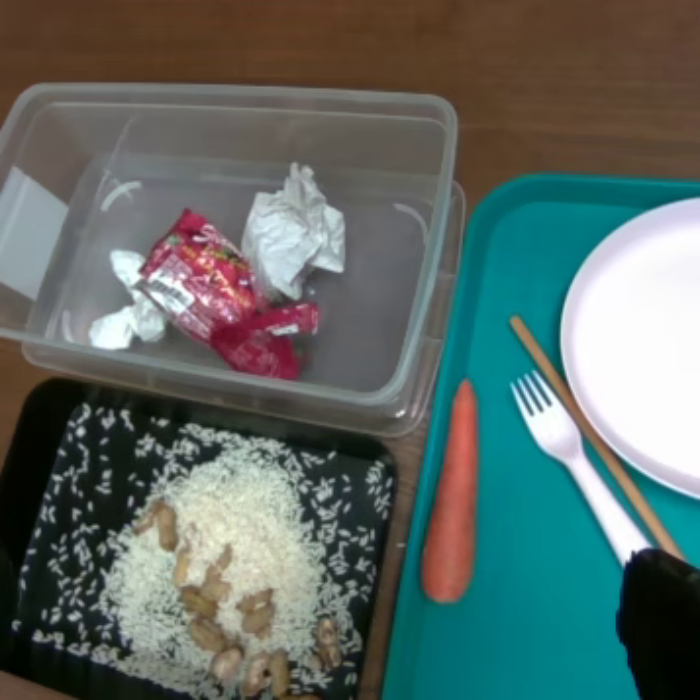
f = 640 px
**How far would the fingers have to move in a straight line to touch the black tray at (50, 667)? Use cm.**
41.3 cm

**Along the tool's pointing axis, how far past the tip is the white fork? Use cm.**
25.4 cm

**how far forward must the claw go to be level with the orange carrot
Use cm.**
20.9 cm

